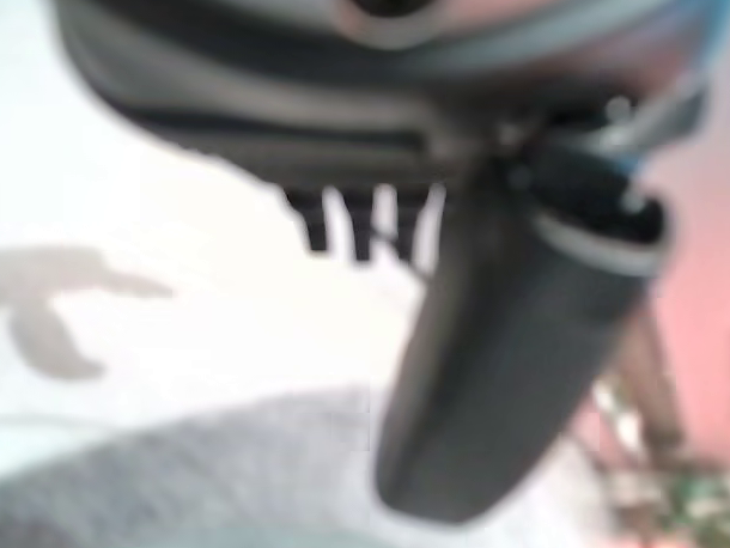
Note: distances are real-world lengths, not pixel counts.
[INFO] measured distance pixel <56, 535> to pixel <103, 458>: 6cm.
[INFO] pixel <305, 235> depth value: 13cm.
[INFO] range pixel <148, 245> to pixel <305, 235>: 34cm.
[INFO] pixel <46, 391> distance from pixel <170, 364>: 10cm.
[INFO] pixel <53, 280> camera depth: 33cm.
[INFO] camera depth of pixel <170, 364>: 39cm.
[INFO] camera range to pixel <148, 245>: 40cm.
[INFO] camera-to-pixel <103, 458> distance: 33cm.
